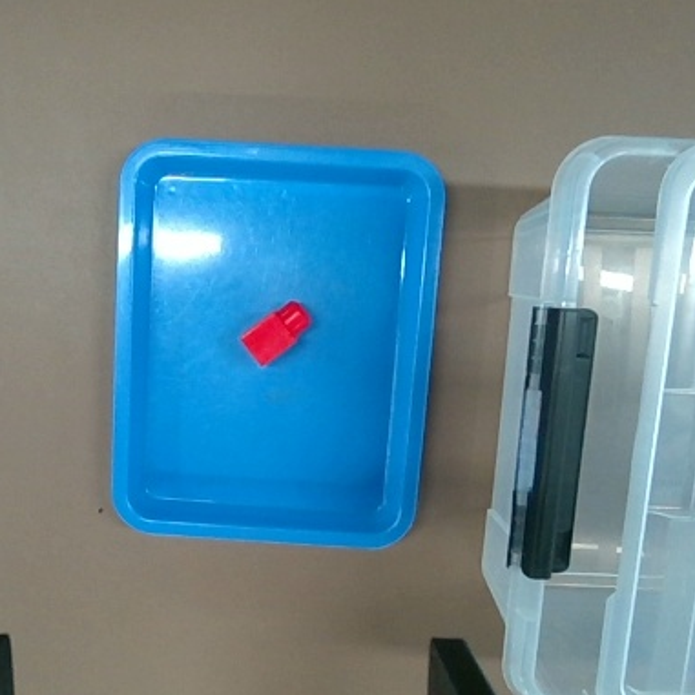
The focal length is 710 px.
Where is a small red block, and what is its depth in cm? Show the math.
Pixel: (278, 334)
Edges: (250, 353), (306, 309)
Span in the image = √((306 - 250)² + (353 - 309)²) = 71 px
Real span ≈ 6.1 cm
Distance from the camera = focal length × real span / span in the image = 710 × 6.1 / 71 = 61.0 cm
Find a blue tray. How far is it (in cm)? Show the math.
Pixel: (137, 334)
Edges: (262, 541), (285, 145)
Span in the image = √((285 - 262)² + (541 - 145)²) = 397 px
Real span ≈ 33.7 cm
Distance from the camera = focal length × real span / span in the image = 710 × 33.7 / 397 = 60.3 cm
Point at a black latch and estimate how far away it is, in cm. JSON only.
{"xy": [555, 440], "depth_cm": 45.4}
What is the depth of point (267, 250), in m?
0.610
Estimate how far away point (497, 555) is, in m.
0.575
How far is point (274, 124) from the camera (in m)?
0.594
